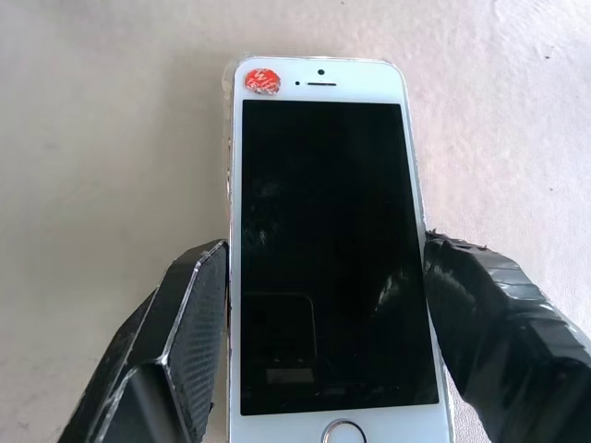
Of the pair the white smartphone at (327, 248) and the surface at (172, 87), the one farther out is the surface at (172, 87).
